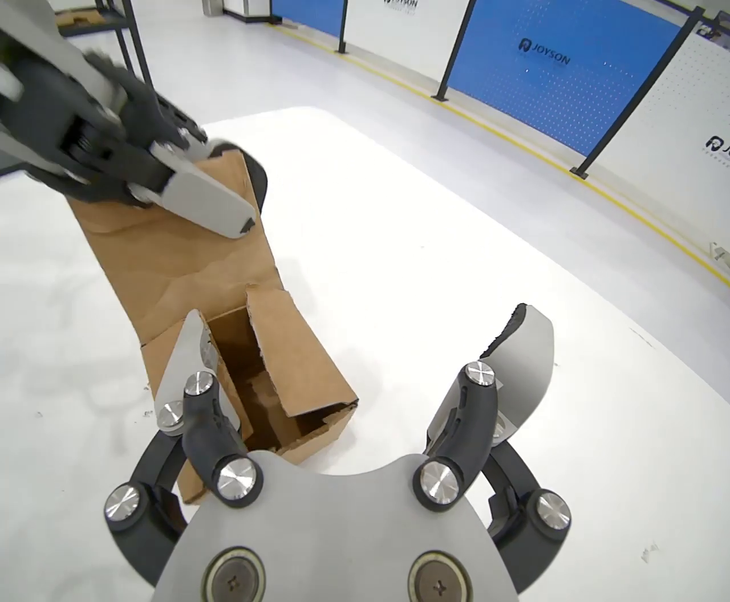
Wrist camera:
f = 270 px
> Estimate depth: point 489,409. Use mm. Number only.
68
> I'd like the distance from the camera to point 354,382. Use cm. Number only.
22.3
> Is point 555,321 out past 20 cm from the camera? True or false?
true
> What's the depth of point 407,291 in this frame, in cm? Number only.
28.3
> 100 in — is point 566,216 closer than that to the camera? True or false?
true
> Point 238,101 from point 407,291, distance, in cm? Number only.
238.9
